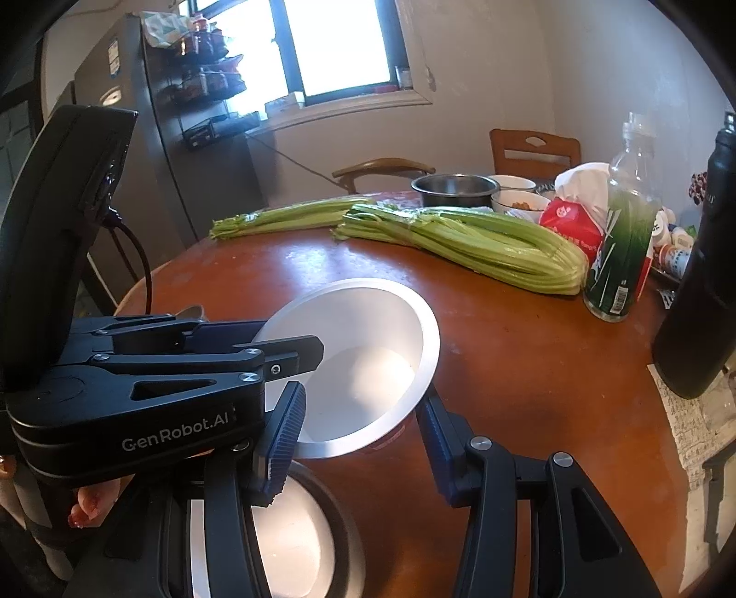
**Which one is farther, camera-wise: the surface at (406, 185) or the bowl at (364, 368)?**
the surface at (406, 185)

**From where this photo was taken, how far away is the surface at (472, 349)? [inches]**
10.1 inches

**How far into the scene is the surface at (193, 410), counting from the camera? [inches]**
2.4 inches

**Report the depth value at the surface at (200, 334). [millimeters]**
135 millimeters

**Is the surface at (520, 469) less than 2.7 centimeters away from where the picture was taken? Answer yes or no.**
no

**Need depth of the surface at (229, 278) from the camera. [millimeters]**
453 millimeters

